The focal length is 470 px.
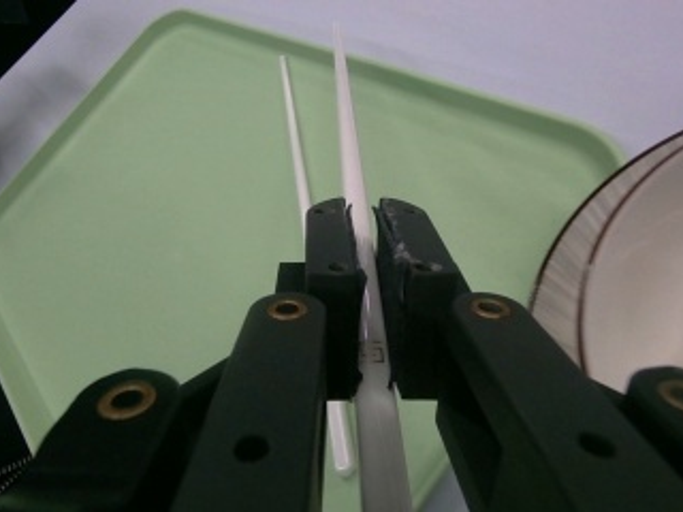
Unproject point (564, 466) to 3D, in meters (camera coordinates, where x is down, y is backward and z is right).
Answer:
(0.022, -0.047, 0.023)

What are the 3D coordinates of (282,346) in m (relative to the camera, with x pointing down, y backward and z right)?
(0.013, -0.067, -0.008)

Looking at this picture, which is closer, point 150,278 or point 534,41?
point 534,41

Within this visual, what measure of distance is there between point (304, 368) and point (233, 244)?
192 mm

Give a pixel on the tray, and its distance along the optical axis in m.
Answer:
[131,233], 0.288 m

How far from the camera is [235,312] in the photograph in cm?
22.6

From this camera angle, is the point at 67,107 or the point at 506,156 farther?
the point at 67,107

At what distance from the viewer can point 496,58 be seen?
232 mm

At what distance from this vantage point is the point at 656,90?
0.191 metres

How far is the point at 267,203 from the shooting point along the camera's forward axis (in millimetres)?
249

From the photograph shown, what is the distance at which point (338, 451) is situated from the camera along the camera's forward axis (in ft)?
0.575

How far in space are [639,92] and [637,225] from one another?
11.9 centimetres

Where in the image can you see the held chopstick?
[344,137]

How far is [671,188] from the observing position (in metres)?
0.108

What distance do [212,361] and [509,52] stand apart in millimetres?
210

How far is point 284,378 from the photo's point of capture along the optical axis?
0.061 meters

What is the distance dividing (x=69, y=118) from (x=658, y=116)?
0.393 m

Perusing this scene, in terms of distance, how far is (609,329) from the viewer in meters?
0.107

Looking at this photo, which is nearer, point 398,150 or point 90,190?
point 398,150
